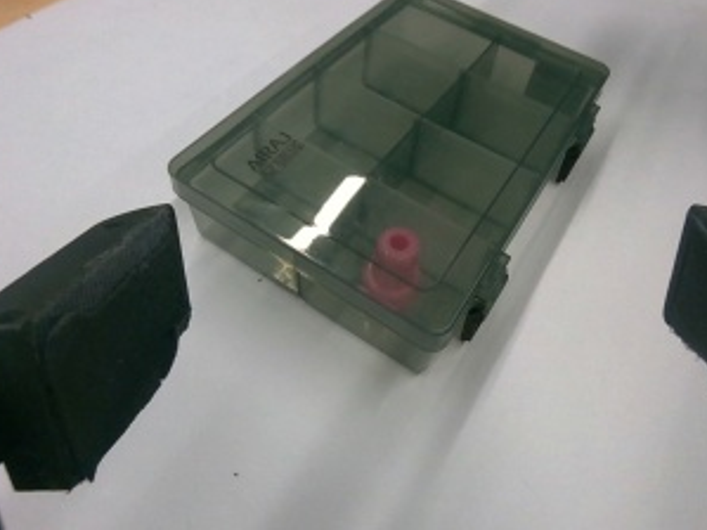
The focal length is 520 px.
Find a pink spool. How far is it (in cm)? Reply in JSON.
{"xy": [391, 273], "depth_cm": 19.4}
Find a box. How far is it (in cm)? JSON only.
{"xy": [362, 181], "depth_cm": 22.3}
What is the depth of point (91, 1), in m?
0.345
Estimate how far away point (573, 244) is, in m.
0.268
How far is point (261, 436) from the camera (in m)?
0.198
